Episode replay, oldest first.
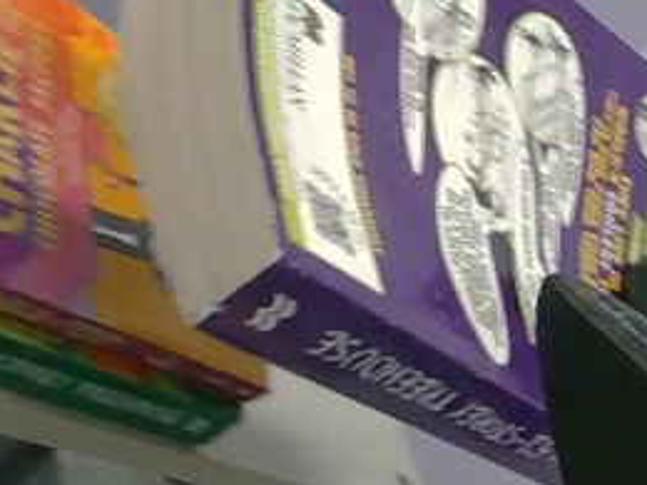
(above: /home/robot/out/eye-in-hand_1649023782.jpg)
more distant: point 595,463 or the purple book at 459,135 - the purple book at 459,135
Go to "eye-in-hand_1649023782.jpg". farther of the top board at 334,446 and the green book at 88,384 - the top board
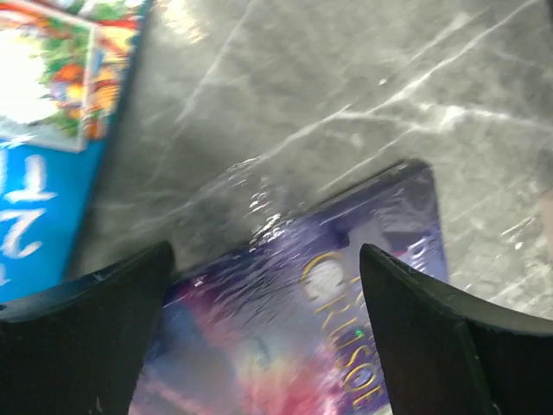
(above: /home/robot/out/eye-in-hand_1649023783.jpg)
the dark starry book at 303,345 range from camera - 0.172m
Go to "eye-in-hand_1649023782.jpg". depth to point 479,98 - 0.251m
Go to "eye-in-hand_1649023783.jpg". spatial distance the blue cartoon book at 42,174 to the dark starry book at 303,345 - 0.137m
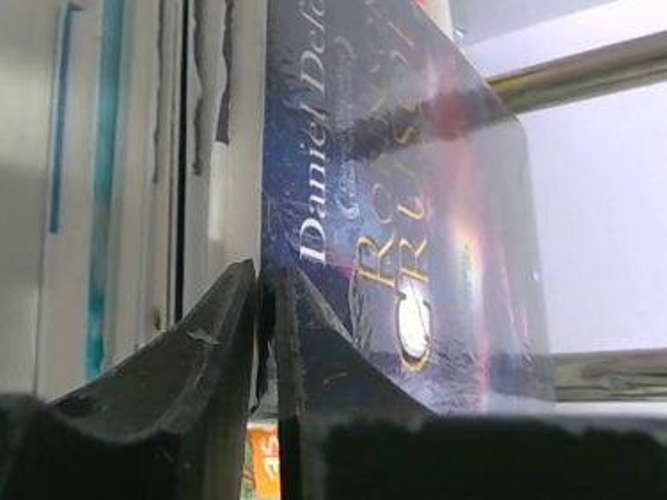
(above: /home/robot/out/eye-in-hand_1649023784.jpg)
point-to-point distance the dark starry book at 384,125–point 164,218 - 0.073m
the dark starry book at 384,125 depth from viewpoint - 0.212m
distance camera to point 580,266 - 0.790m
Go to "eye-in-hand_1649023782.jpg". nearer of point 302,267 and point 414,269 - point 302,267
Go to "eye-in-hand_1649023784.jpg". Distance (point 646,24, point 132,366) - 0.818m
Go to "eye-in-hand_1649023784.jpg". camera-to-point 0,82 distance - 0.226m
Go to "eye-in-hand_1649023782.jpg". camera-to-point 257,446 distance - 0.394m
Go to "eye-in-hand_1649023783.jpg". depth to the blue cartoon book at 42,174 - 0.107m
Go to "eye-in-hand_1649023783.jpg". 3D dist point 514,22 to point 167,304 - 0.213m
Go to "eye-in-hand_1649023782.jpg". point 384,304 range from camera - 0.194m
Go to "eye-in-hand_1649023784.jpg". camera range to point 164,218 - 0.208m
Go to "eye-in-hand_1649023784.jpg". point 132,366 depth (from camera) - 0.090m
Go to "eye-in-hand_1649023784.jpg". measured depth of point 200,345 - 0.099m
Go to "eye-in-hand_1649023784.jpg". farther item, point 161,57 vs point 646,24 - point 646,24
